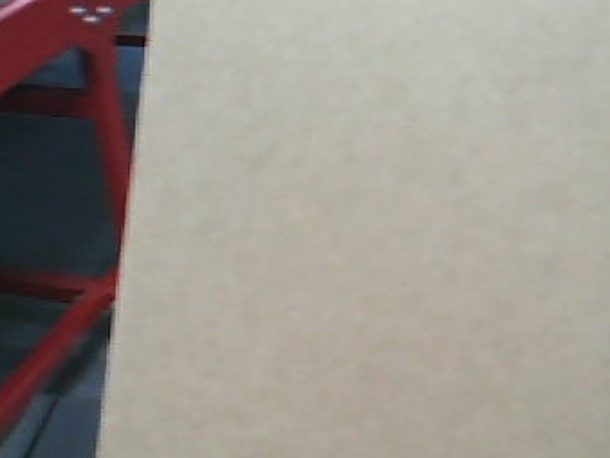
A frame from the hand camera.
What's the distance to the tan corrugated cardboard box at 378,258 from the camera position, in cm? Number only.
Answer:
8.2
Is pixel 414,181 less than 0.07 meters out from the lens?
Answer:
No.
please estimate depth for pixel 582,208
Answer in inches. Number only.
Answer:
3.2
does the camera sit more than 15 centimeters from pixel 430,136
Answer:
No.
